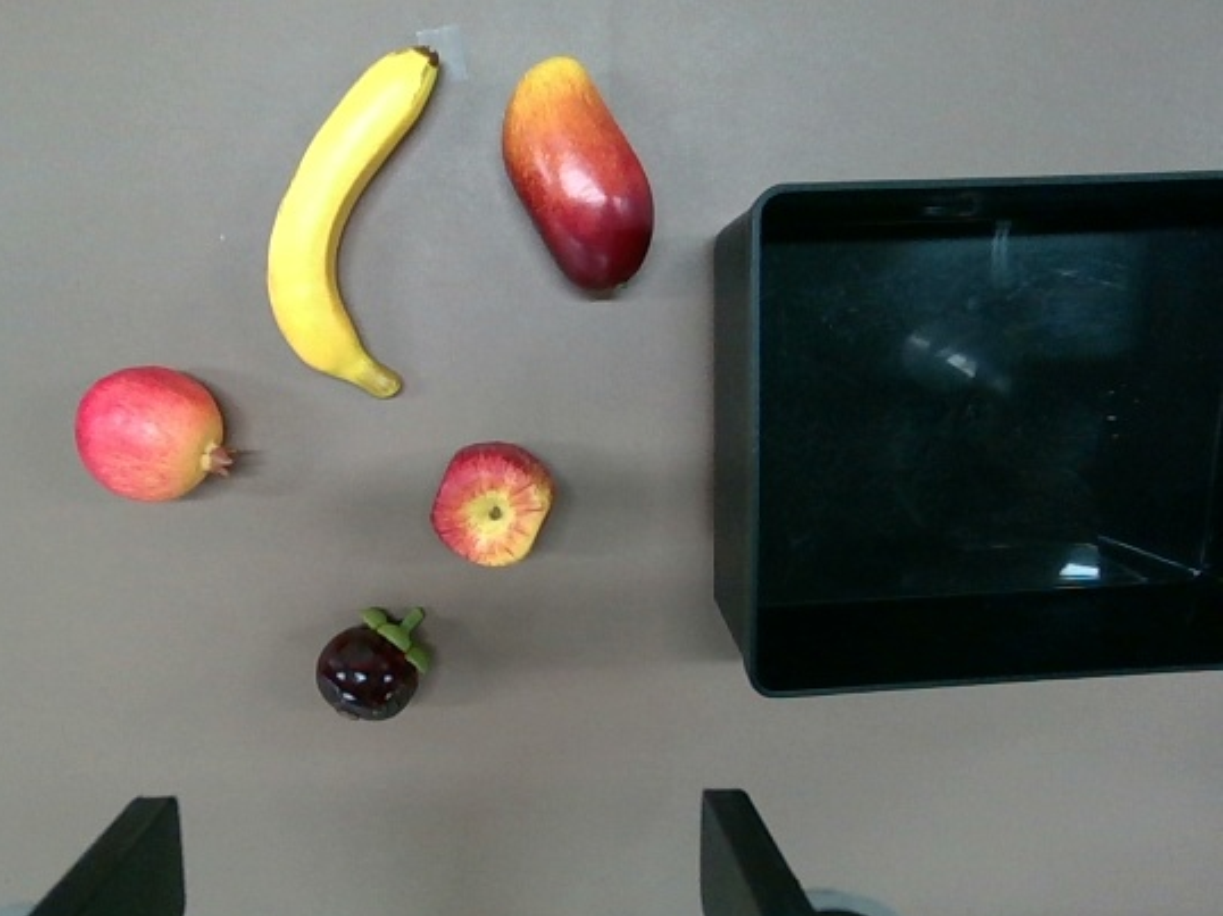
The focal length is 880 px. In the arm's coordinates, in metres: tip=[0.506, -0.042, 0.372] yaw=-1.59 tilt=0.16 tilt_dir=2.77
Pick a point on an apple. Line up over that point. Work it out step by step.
Apple: pixel (492, 498)
Where the gripper would land: (517, 446)
Error right in the image ≈ -0.014 m
Error up in the image ≈ -0.023 m
Image right, in the arm's axes = (cos(yaw), sin(yaw)) = (cos(-1.59), sin(-1.59)) = (-0.019, -1.000)
Image up, in the arm's axes = (-sin(yaw), cos(yaw)) = (1.000, -0.019)
Move = error right * image right + error up * image up = -0.014 * (-0.019, -1.000) + (-0.023) * (1.000, -0.019) = (-0.023, 0.014) m
Goal = tip + move = (0.506, -0.042) + (-0.023, 0.014) = (0.483, -0.028) m
Distance to move = sqrt((-0.023)^2 + 0.014^2) = 0.027 m
Already lined up (within 0.02 m)? 0.027 >= 0.02, so no
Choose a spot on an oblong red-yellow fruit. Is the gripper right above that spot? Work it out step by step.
Oblong red-yellow fruit: pixel (573, 169)
Where the gripper would land: (517, 446)
Error right in the image ≈ 0.032 m
Error up in the image ≈ 0.147 m
Image right, in the arm's axes = (cos(yaw), sin(yaw)) = (cos(-1.59), sin(-1.59)) = (-0.019, -1.000)
Image up, in the arm's axes = (-sin(yaw), cos(yaw)) = (1.000, -0.019)
Move = error right * image right + error up * image up = 0.032 * (-0.019, -1.000) + 0.147 * (1.000, -0.019) = (0.146, -0.035) m
Goal = tip + move = (0.506, -0.042) + (0.146, -0.035) = (0.652, -0.077) m
Distance to move = sqrt(0.146^2 + (-0.035)^2) = 0.150 m
Lined up (within 0.02 m)? 0.150 >= 0.02, so no
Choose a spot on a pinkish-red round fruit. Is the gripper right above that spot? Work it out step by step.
Pinkish-red round fruit: pixel (148, 423)
Where the gripper would land: (517, 446)
Error right in the image ≈ -0.197 m
Error up in the image ≈ 0.021 m
Image right, in the arm's axes = (cos(yaw), sin(yaw)) = (cos(-1.59), sin(-1.59)) = (-0.019, -1.000)
Image up, in the arm's axes = (-sin(yaw), cos(yaw)) = (1.000, -0.019)
Move = error right * image right + error up * image up = -0.197 * (-0.019, -1.000) + 0.021 * (1.000, -0.019) = (0.025, 0.197) m
Goal = tip + move = (0.506, -0.042) + (0.025, 0.197) = (0.531, 0.155) m
Distance to move = sqrt(0.025^2 + 0.197^2) = 0.199 m
Lined up (within 0.02 m)? 0.199 >= 0.02, so no
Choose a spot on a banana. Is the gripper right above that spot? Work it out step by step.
Banana: pixel (376, 112)
Where the gripper would land: (517, 446)
Error right in the image ≈ -0.071 m
Error up in the image ≈ 0.181 m
Image right, in the arm's axes = (cos(yaw), sin(yaw)) = (cos(-1.59), sin(-1.59)) = (-0.019, -1.000)
Image up, in the arm's axes = (-sin(yaw), cos(yaw)) = (1.000, -0.019)
Move = error right * image right + error up * image up = -0.071 * (-0.019, -1.000) + 0.181 * (1.000, -0.019) = (0.182, 0.068) m
Goal = tip + move = (0.506, -0.042) + (0.182, 0.068) = (0.688, 0.026) m
Distance to move = sqrt(0.182^2 + 0.068^2) = 0.194 m
Lined up (within 0.02 m)? 0.194 >= 0.02, so no
